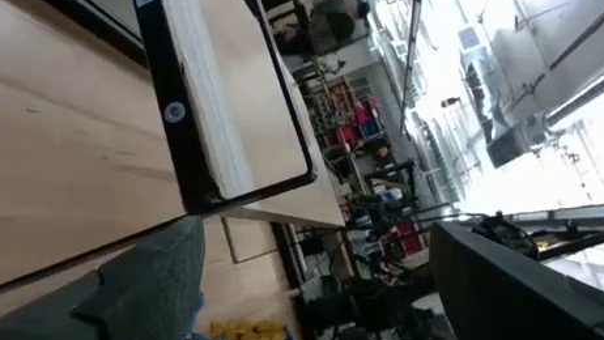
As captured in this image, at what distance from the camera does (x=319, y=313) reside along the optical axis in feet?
2.509

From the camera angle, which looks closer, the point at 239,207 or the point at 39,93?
the point at 239,207

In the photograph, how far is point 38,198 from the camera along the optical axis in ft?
0.865

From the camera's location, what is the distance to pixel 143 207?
385mm

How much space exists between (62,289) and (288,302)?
687 mm

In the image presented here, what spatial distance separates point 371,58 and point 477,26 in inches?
40.70

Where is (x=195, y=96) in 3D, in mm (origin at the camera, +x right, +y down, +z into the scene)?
(-39, -27, 154)

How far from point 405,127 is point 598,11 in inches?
69.69

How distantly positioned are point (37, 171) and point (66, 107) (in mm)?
75

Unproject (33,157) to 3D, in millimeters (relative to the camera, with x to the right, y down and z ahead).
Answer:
(-178, -8, 272)

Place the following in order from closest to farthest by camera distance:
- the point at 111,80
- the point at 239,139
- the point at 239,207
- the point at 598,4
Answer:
the point at 239,207, the point at 239,139, the point at 111,80, the point at 598,4

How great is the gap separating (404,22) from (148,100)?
407.8cm

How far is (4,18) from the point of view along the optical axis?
0.290 metres

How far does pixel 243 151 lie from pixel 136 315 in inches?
5.15

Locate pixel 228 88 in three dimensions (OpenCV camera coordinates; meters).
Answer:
(-0.037, -0.041, 0.210)

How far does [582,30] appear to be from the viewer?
304.6 centimetres

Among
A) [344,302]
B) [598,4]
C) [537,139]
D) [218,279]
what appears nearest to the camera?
[218,279]

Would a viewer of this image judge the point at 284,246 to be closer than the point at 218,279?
No

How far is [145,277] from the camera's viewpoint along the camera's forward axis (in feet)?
0.233

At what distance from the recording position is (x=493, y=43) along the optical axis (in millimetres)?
4091

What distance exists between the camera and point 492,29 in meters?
4.040

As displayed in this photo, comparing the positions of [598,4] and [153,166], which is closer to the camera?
[153,166]

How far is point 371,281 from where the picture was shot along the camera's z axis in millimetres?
760
